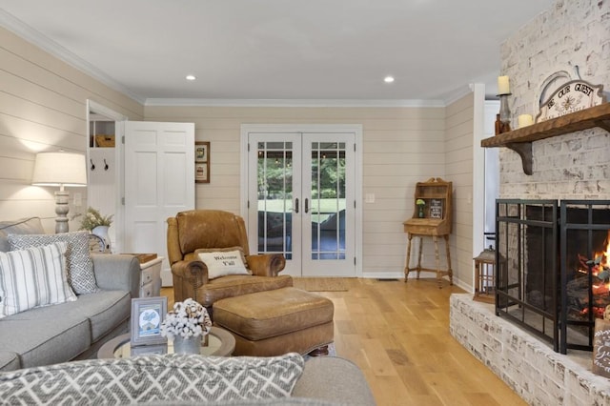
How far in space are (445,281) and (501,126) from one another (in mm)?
2828

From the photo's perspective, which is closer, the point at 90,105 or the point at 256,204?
the point at 90,105

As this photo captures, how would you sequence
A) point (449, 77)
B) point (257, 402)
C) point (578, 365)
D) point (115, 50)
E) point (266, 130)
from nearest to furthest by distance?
point (257, 402) → point (578, 365) → point (115, 50) → point (449, 77) → point (266, 130)

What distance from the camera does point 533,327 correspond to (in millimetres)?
2471

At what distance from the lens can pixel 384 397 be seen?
7.76 ft

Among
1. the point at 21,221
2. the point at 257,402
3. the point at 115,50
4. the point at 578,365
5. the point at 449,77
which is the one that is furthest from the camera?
the point at 449,77

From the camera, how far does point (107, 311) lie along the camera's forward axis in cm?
251

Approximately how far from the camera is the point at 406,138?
579 cm

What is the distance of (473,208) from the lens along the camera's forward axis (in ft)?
15.7

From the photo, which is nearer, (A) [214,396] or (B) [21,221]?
(A) [214,396]

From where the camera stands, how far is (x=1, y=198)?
3.07 metres

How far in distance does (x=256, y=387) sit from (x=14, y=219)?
3267mm

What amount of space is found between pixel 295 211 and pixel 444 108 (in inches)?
99.0

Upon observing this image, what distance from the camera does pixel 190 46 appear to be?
3670 mm

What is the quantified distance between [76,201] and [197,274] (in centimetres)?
175

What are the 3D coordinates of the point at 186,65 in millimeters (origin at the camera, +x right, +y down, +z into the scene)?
(-1202, -1395, 4191)

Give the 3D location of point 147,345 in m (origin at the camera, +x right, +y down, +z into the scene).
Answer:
(-0.74, 0.66, 1.93)

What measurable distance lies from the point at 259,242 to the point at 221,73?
2362 mm

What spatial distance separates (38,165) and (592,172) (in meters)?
3.84

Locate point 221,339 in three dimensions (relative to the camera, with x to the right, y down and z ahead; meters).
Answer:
(-0.42, 0.69, 2.09)

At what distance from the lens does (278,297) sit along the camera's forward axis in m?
2.87

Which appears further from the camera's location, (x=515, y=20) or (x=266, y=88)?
(x=266, y=88)

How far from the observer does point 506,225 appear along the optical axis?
2.87 m
